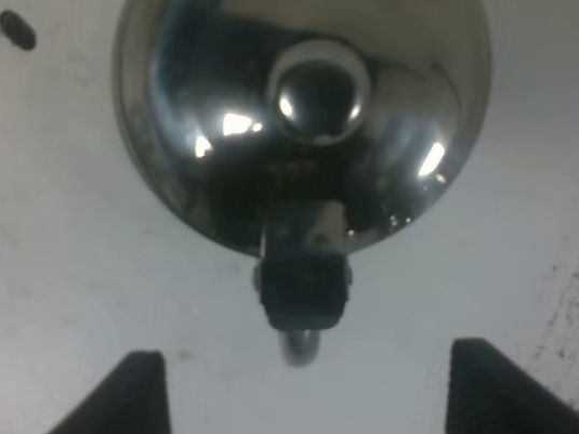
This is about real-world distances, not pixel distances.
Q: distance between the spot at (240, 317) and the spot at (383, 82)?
~11.9 centimeters.
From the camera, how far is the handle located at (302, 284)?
~13.1 centimeters.
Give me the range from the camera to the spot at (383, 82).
~12.6 centimeters.
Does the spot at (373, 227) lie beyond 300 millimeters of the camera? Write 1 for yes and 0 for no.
0
